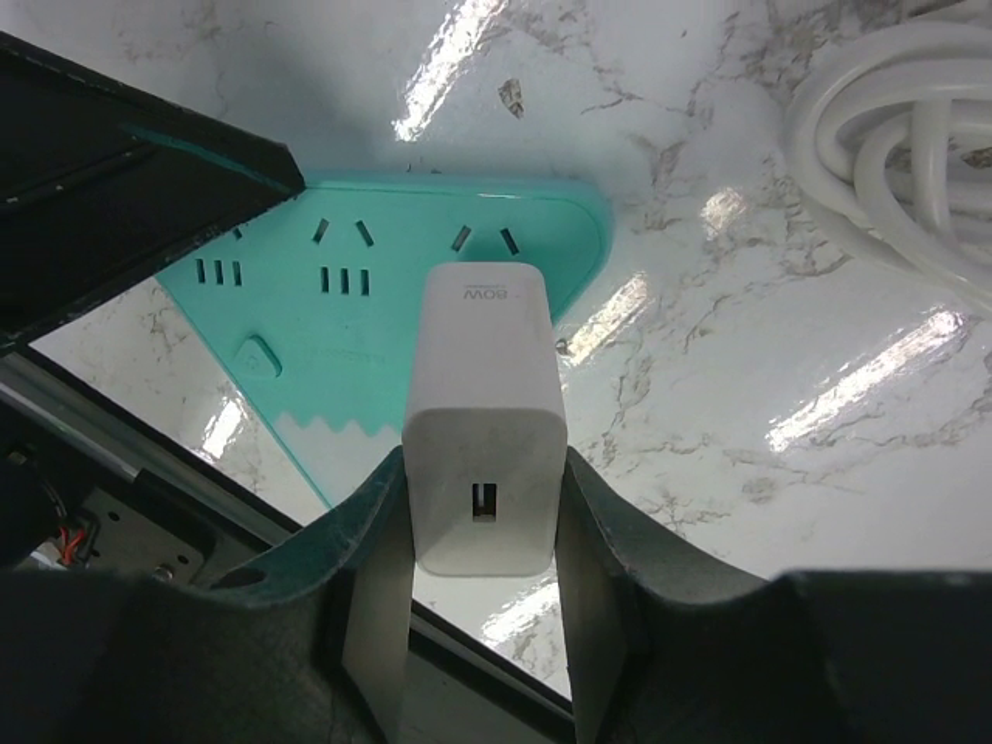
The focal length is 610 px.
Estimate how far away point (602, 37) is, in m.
0.16
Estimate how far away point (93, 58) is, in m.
0.19
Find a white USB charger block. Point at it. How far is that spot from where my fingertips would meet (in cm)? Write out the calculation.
Where the fingertips would meet: pixel (485, 458), depth: about 14.9 cm
White USB charger block: pixel (484, 430), depth: about 11.6 cm
Ahead = object depth - fingertip depth = 11.6 - 14.9 = -3.3 cm
Right of the fingertips: about 0.0 cm
Down from the fingertips: about -1.0 cm
Straight-line distance = sqrt(ahead^2 + right^2 + down^2) = sqrt((-3.3)^2 + 0.0^2 + (-1.0)^2) = 3.4 cm
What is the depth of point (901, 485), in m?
0.22
